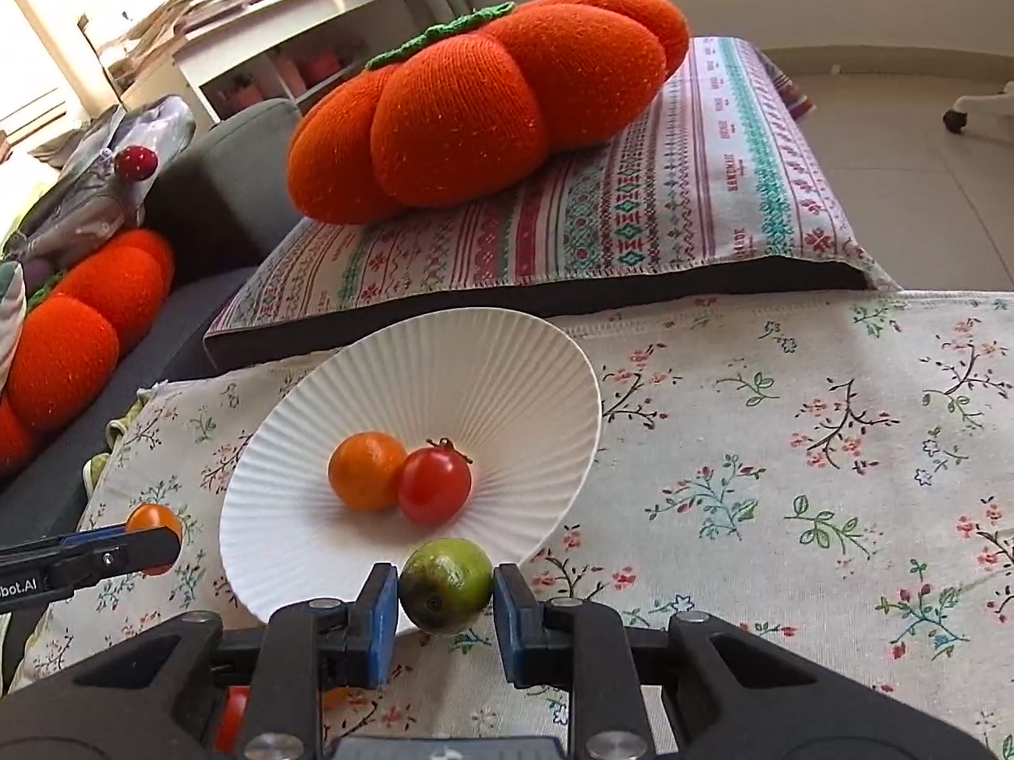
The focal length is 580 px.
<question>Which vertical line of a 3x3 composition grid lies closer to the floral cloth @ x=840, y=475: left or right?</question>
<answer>right</answer>
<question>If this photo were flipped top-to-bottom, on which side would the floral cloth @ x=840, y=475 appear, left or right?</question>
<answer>right</answer>
